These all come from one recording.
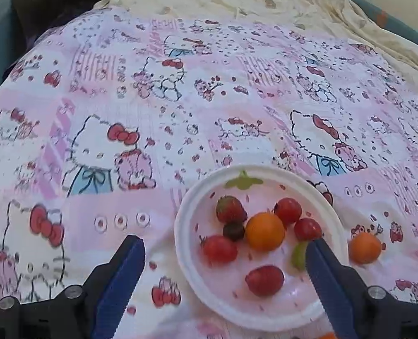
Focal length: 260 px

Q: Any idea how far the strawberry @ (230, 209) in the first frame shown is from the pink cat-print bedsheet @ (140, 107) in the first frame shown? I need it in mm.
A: 205 millimeters
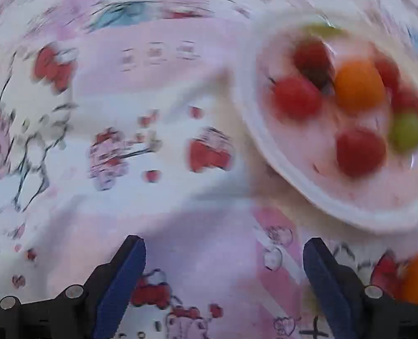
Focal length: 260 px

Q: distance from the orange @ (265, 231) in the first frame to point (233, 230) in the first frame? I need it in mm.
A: 35 millimeters
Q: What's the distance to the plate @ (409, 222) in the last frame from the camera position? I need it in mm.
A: 121 millimeters
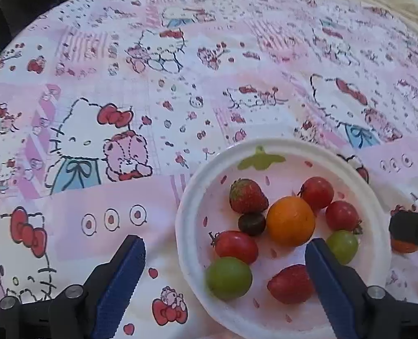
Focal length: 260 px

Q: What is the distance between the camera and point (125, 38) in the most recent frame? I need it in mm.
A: 369 millimeters
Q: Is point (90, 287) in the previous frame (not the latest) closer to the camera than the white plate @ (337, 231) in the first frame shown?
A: Yes
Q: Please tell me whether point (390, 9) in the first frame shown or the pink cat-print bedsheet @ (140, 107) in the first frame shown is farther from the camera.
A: Point (390, 9) in the first frame shown
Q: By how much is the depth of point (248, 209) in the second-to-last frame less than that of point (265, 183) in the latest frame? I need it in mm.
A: 105 millimeters
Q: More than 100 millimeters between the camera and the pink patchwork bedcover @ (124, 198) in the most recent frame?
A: Yes
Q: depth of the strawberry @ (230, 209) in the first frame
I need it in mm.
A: 269 millimeters
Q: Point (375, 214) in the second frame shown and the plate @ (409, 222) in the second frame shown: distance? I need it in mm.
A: 27 millimeters
